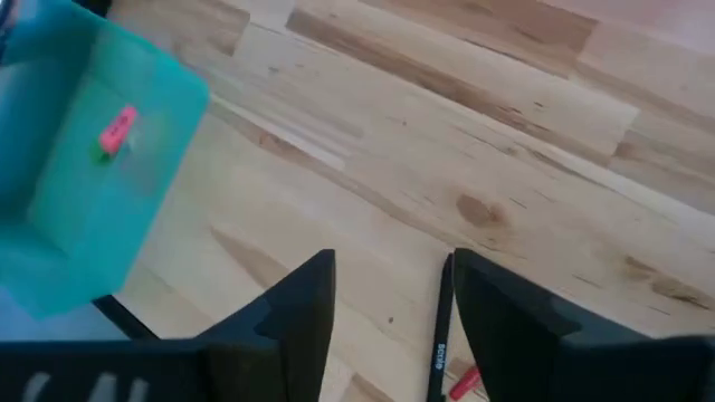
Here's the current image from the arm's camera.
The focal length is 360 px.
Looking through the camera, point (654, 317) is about 22 cm away.
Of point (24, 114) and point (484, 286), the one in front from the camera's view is point (484, 286).
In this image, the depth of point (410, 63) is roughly 28 cm.
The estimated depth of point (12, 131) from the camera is 37 cm.
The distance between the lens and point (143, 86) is 37 cm.
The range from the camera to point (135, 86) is 37 cm.
